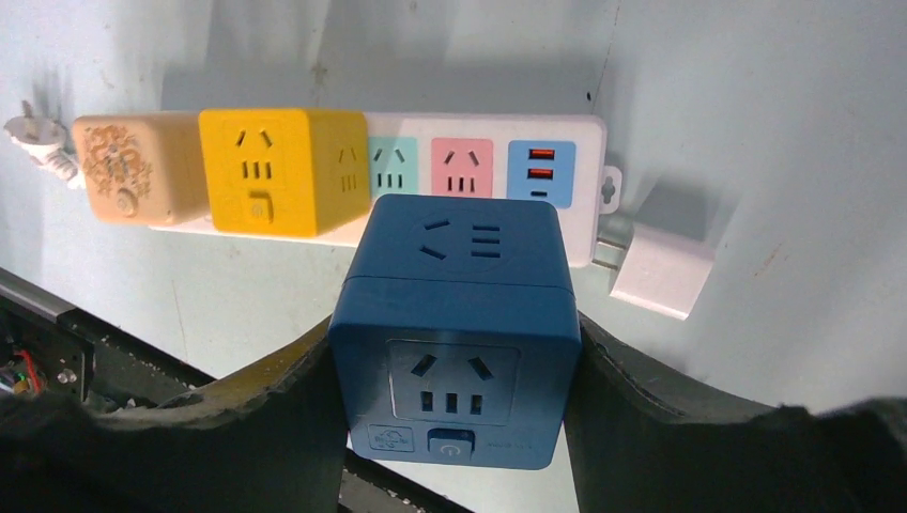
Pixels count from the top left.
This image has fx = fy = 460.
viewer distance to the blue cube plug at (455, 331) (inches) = 4
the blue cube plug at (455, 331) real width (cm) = 5
